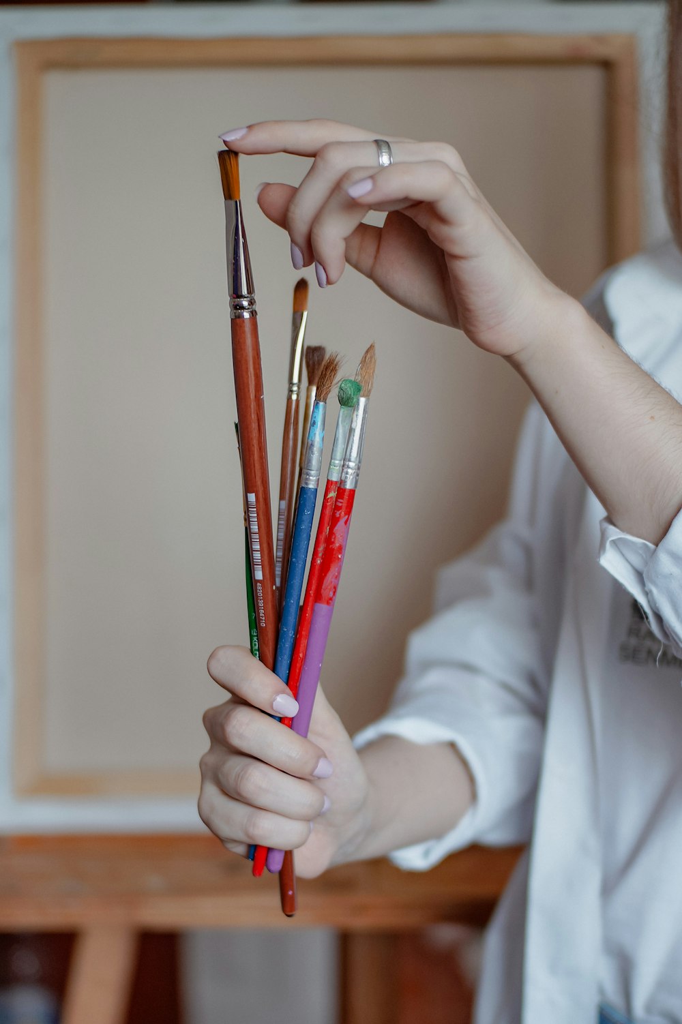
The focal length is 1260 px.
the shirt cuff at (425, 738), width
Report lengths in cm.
The breadth of the shirt cuff at (425, 738) is about 6.8 centimetres.
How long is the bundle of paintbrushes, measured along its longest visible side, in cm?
At full length, the bundle of paintbrushes measures close to 29.4 centimetres.
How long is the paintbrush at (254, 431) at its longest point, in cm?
The estimate for the length of the paintbrush at (254, 431) is 29.0 centimetres.
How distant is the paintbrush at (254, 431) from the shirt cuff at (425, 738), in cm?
The Euclidean distance from the shirt cuff at (425, 738) to the paintbrush at (254, 431) measures 24.1 centimetres.
